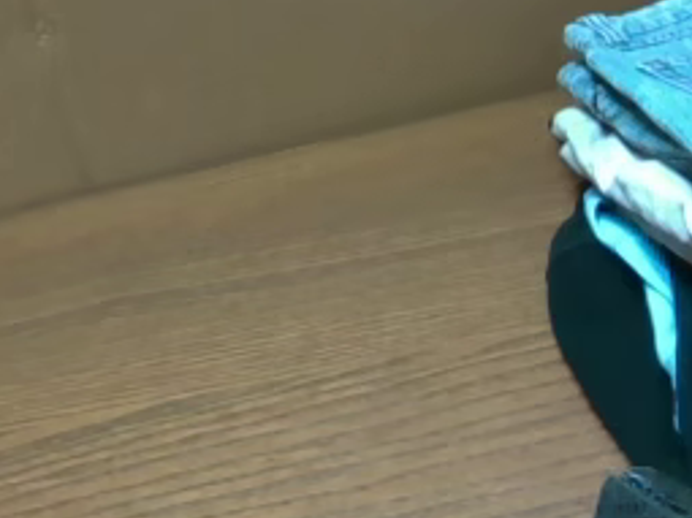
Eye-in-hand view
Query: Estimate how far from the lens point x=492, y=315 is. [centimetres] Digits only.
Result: 43.3
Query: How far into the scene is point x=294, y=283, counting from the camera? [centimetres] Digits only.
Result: 48.7
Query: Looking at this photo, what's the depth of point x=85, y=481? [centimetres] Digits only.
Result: 37.6
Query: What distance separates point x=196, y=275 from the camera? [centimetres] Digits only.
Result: 50.9
